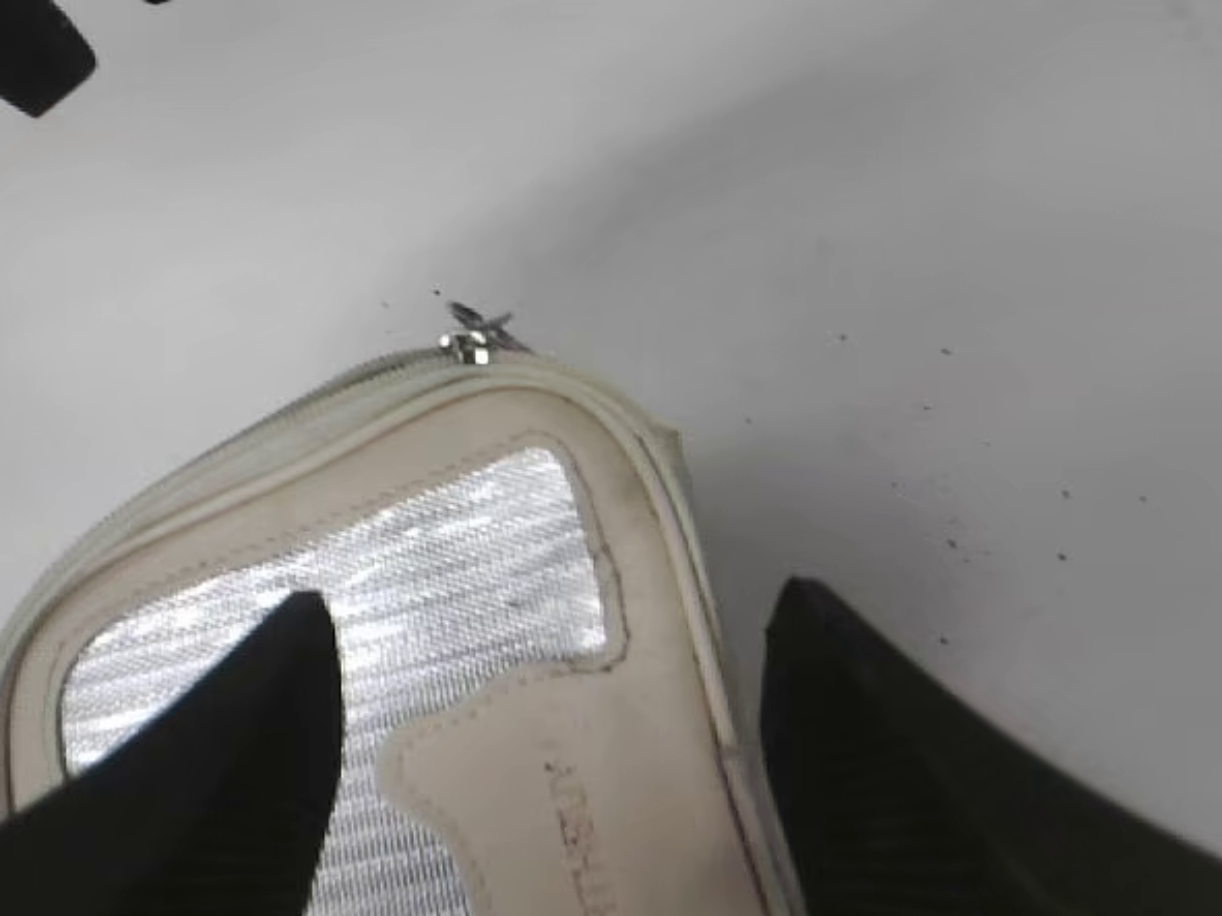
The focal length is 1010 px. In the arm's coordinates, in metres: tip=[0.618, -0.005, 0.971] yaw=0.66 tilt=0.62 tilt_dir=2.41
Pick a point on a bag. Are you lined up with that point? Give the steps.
Bag: at (484, 832)
Where the gripper would land if it went straight down: (620, 652)
Error right in the image ≈ -0.017 m
Error up in the image ≈ -0.027 m
Image right, in the arm's axes = (cos(yaw), sin(yaw)) = (cos(0.66), sin(0.66)) = (0.790, 0.613)
Image up, in the arm's axes = (-sin(yaw), cos(yaw)) = (-0.613, 0.790)
Move = error right × image right + error up × image up = -0.017 × (0.790, 0.613) + (-0.027) × (-0.613, 0.790) = (0.003, -0.032) m
New position = tip + move = (0.618, -0.005) + (0.003, -0.032) = (0.621, -0.037) m
Distance to move = √(0.003² + (-0.032)²) = 0.032 m
Lined up (within 0.02 m)? 0.032 ≥ 0.02, so no
